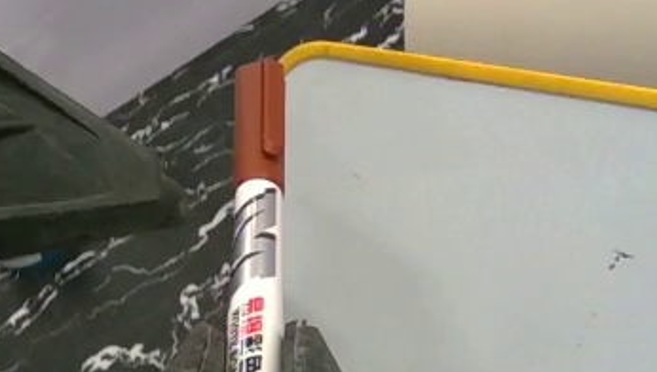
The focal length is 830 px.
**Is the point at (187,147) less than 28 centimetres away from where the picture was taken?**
no

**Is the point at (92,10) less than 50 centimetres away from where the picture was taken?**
no

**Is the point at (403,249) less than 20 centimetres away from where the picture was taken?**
no

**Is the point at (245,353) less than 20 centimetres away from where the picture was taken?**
yes

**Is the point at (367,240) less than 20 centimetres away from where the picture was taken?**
no

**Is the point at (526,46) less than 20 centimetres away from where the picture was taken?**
no

